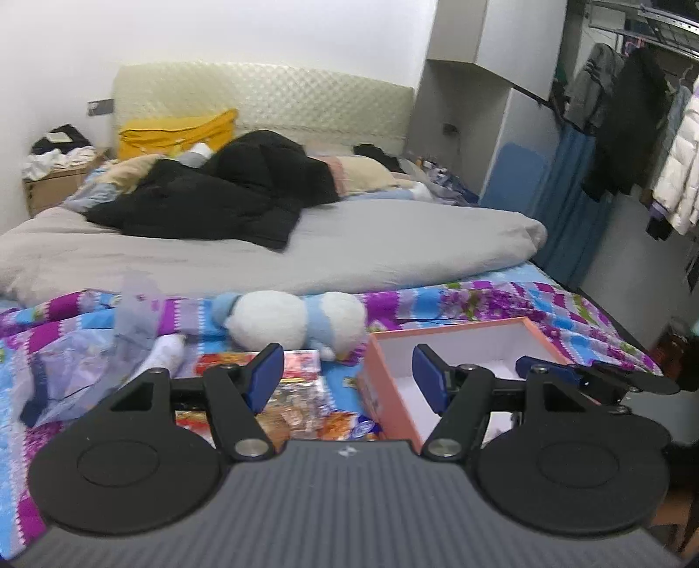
what is distance of the spot at pixel column 316, row 334 to the camera
A) 99 centimeters
B) 52 centimeters
Answer: B) 52 centimeters
Which is at less depth: the spot at pixel column 368, row 497 or the spot at pixel column 448, row 222?
A) the spot at pixel column 368, row 497
B) the spot at pixel column 448, row 222
Answer: A) the spot at pixel column 368, row 497
From this vantage point, how far off is the spot at pixel column 250, row 313?
A) 50 centimeters
B) 6 centimeters
C) 25 centimeters
D) 12 centimeters
Answer: A) 50 centimeters
Depth to the spot at pixel column 485, row 162, please.
A) 88 centimeters
B) 194 centimeters
Answer: B) 194 centimeters
Any idea how far the spot at pixel column 250, row 313 is from the spot at pixel column 515, row 108?
A) 301 centimeters
B) 204 centimeters
Answer: B) 204 centimeters
quick q: the spot at pixel column 515, row 108 under 300 centimeters from the cam?
A) No
B) Yes
Answer: B) Yes
Need depth of the spot at pixel column 229, row 20 from the camera.
A) 133 centimeters
B) 65 centimeters
C) 273 centimeters
Answer: A) 133 centimeters
Based on this photo, what's the distance between the spot at pixel column 229, row 20 and the spot at pixel column 448, row 222?
A) 349 centimeters
B) 163 centimeters
Answer: B) 163 centimeters
